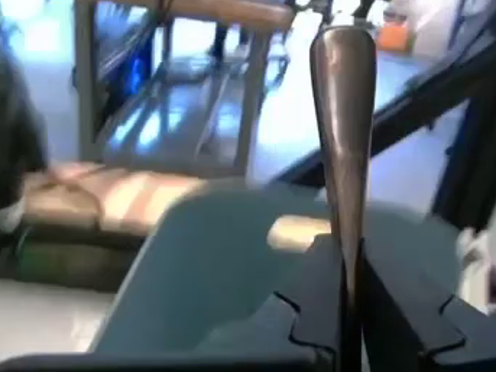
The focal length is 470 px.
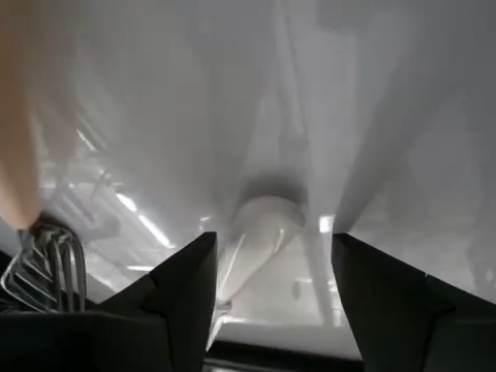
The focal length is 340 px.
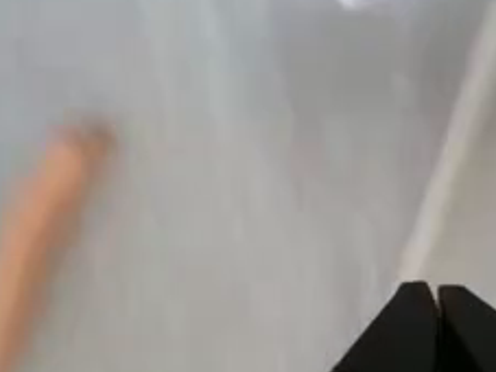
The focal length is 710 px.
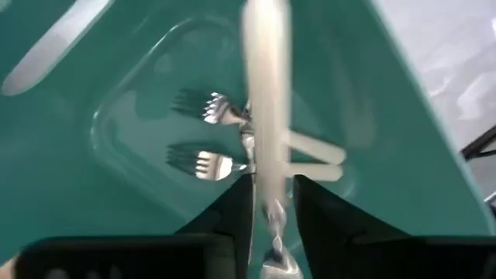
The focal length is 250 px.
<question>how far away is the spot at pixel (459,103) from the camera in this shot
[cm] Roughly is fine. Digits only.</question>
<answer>30</answer>
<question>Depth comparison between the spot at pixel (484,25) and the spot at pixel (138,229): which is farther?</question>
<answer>spot at pixel (484,25)</answer>
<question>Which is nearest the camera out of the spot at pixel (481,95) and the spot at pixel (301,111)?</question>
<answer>spot at pixel (301,111)</answer>
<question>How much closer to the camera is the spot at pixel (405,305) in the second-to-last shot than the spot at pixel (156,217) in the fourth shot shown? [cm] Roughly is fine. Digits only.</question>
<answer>11</answer>
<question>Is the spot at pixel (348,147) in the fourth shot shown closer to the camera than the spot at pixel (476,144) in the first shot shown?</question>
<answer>yep</answer>
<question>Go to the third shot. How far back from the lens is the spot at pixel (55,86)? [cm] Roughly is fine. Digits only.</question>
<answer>22</answer>
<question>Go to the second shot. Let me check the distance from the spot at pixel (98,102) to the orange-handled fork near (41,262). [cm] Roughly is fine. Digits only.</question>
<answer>11</answer>
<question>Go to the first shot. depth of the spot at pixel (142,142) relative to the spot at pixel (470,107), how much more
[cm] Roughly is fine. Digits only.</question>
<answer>169</answer>
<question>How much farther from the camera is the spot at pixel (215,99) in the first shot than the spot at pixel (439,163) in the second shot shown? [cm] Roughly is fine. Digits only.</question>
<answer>236</answer>
